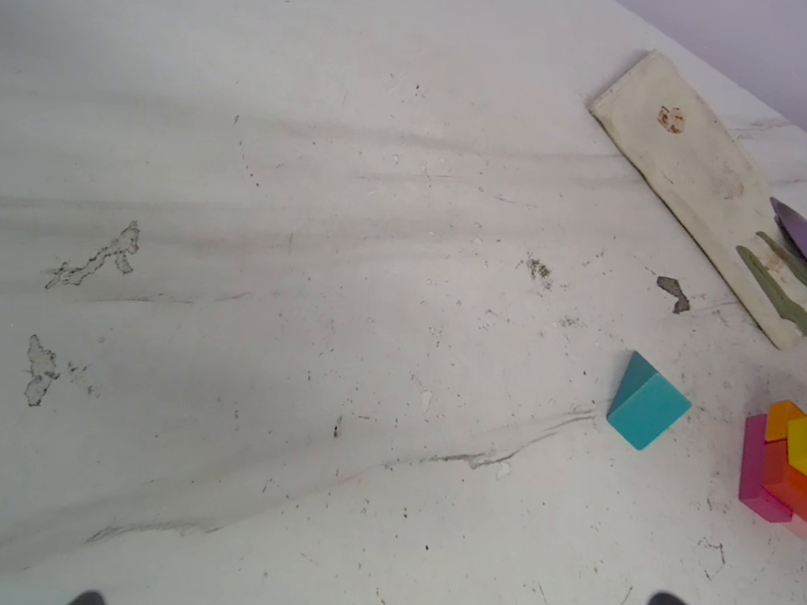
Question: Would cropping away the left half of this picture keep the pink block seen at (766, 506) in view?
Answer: yes

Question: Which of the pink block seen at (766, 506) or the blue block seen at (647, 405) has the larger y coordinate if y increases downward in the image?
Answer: the pink block

